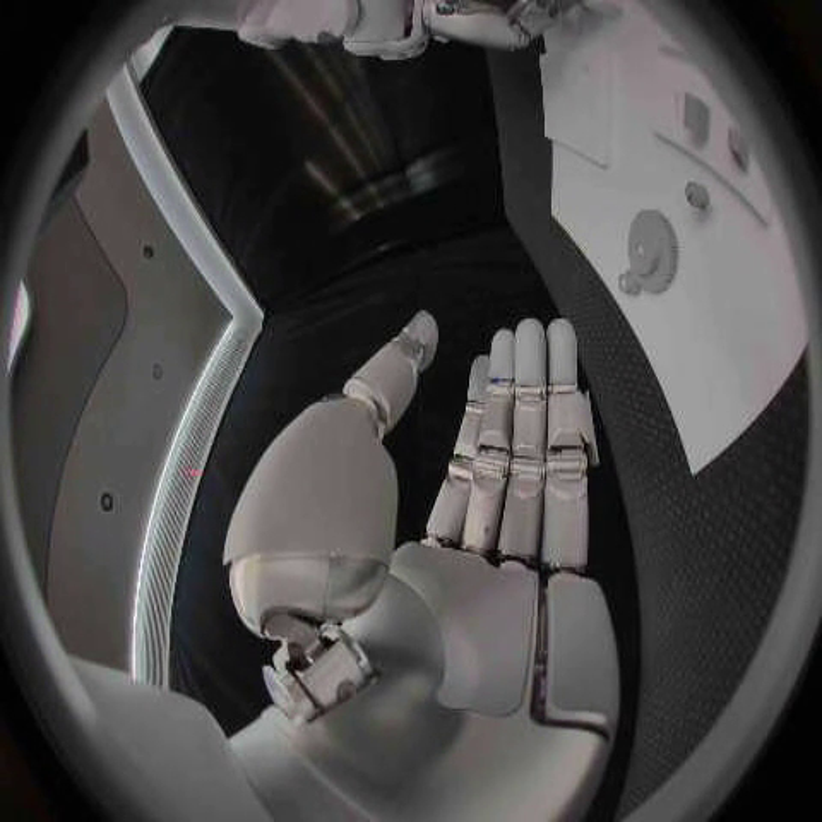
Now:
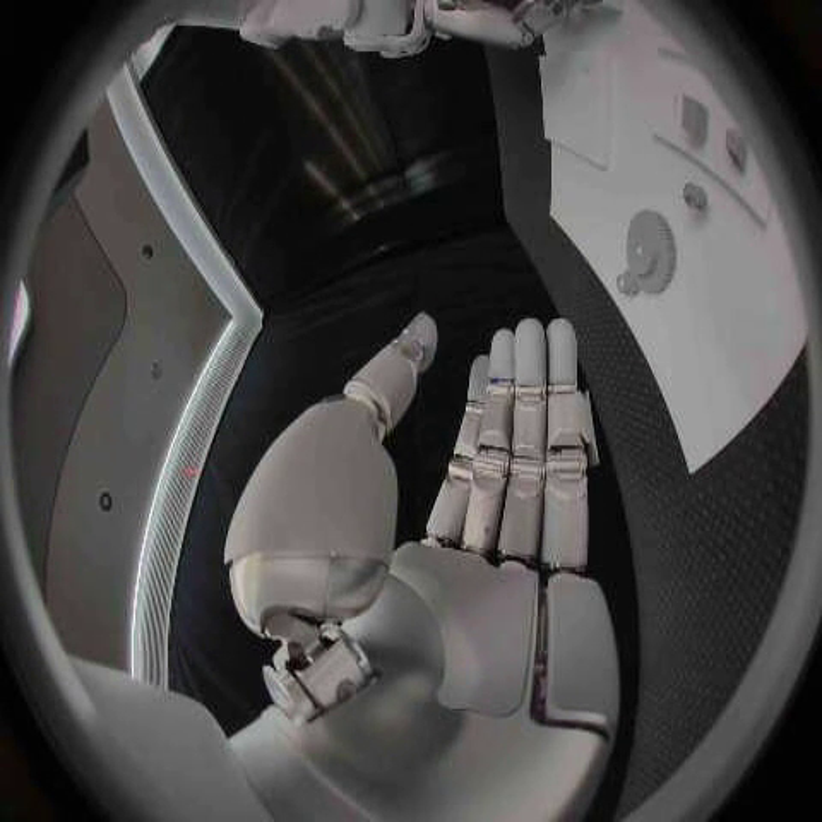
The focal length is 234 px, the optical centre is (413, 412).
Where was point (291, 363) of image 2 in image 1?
[292, 363]
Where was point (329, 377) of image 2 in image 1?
[329, 376]
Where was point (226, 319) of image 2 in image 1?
[227, 319]
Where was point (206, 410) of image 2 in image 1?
[207, 410]
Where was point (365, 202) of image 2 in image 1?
[366, 202]
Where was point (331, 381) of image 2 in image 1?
[331, 380]
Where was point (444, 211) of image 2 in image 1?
[444, 210]
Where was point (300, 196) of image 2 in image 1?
[300, 195]
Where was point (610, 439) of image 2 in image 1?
[611, 438]
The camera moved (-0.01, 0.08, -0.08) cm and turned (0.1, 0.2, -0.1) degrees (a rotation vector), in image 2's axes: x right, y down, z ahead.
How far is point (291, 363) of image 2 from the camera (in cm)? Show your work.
Match in image 1: (292, 363)
Lens distortion: too large to triangulate
Depth ≈ 137.1 cm
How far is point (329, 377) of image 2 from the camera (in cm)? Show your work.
Match in image 1: (329, 376)
Lens distortion: small
Without the rotation = (329, 376) rotated by (-0.1, -0.2, 0.1) degrees = (328, 376)
Disparity in x = 328 - 329 = -1 px, too small to triangulate
Depth ≈ 115.1 cm
